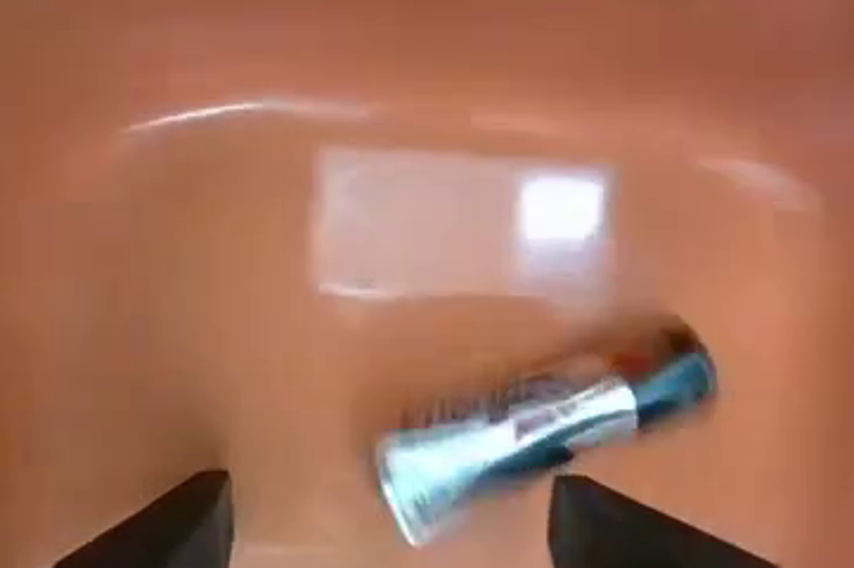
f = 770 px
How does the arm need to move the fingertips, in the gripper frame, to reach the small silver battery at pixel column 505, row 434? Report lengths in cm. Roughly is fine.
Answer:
right: 2, then up: 0, then forward: 2
